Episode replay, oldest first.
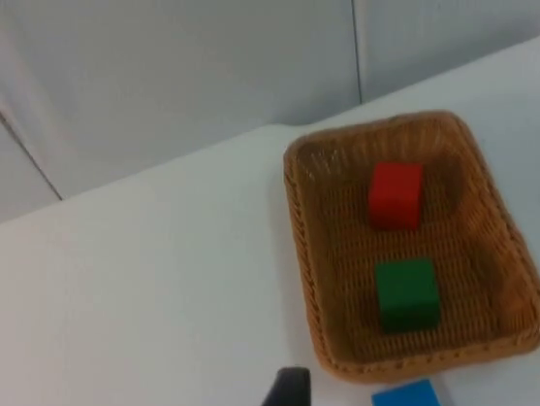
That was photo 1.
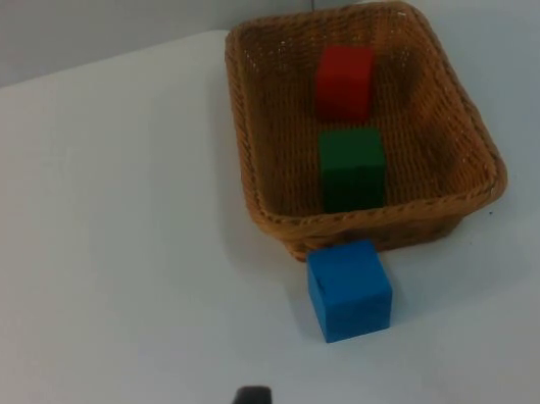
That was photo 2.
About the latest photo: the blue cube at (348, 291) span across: 2 in
